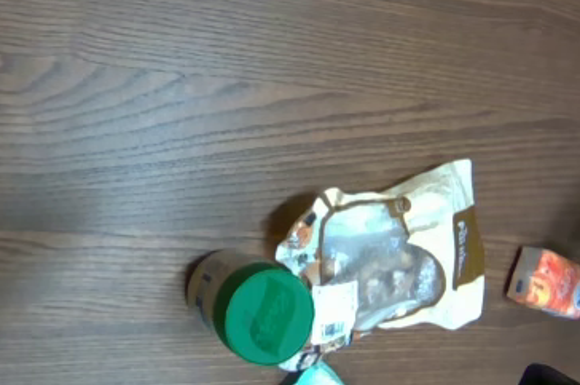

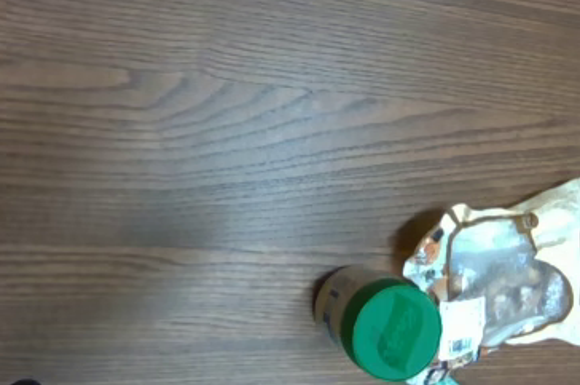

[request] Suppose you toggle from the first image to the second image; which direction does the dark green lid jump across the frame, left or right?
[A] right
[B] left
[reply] A
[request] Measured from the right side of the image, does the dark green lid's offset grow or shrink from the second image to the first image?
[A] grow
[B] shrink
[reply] A
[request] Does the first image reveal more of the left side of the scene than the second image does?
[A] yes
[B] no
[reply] B
